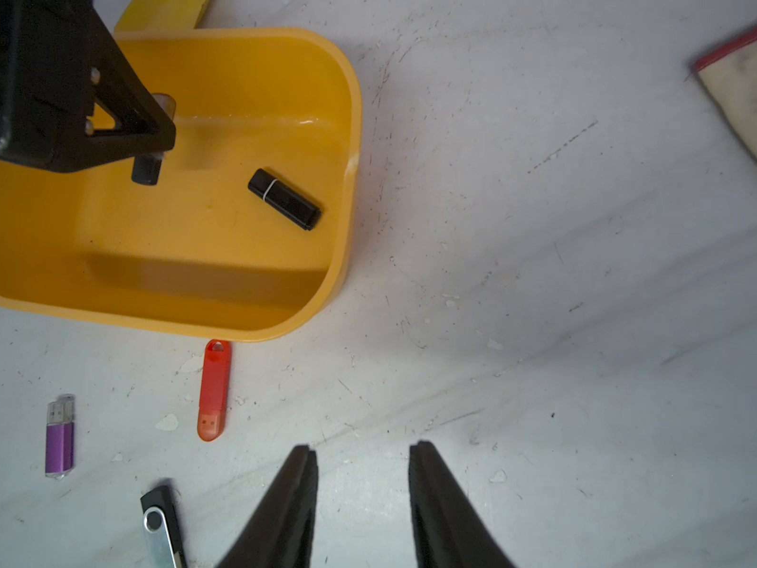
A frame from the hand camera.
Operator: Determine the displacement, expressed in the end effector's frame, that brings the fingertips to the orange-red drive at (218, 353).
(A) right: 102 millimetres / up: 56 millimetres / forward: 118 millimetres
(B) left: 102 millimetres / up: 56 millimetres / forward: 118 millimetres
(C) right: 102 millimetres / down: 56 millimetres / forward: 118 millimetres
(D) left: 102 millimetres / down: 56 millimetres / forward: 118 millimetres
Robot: (D)
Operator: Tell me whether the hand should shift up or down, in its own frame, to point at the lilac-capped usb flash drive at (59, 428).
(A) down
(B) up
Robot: (A)
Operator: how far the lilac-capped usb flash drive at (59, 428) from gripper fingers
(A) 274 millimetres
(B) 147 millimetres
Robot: (A)
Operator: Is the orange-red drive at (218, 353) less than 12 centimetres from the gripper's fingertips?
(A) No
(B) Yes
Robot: (A)
